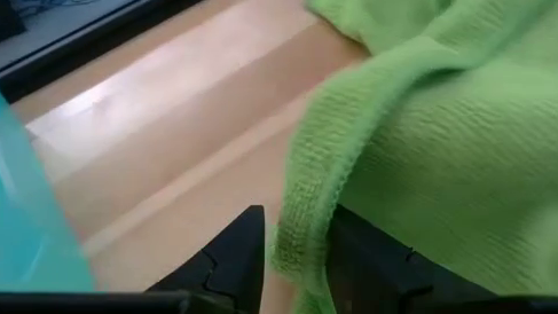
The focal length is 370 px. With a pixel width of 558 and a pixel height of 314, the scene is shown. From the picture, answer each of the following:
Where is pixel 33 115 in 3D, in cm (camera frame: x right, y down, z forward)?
(-16.0, -2.7, 23.1)

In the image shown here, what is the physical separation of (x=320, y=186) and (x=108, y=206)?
0.12 m

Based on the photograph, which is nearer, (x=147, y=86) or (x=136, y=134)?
(x=136, y=134)

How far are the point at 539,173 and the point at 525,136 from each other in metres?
0.01

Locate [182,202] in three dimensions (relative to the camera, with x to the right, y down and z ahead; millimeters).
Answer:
(-46, 21, 173)

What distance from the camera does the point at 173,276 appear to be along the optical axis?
2.53 inches

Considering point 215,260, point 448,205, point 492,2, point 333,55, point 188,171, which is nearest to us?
point 215,260

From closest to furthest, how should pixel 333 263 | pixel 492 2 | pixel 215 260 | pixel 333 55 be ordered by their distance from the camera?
pixel 215 260
pixel 333 263
pixel 492 2
pixel 333 55

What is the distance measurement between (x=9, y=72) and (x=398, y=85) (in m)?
0.25

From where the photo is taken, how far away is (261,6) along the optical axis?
0.28m

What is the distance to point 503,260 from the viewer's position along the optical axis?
0.403ft

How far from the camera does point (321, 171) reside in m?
0.10

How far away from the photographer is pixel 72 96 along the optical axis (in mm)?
237

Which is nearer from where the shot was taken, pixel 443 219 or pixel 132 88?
pixel 443 219

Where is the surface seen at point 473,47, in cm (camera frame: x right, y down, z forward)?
(6.9, -3.9, 13.6)

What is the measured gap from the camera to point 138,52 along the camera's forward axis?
26.1 centimetres

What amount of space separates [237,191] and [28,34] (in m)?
2.55

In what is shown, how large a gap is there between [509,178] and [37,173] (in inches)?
8.06

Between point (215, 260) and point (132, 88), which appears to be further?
point (132, 88)

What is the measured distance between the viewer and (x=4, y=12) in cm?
209.0

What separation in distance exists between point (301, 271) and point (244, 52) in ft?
0.58

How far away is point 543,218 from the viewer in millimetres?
119

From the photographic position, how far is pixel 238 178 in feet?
0.59
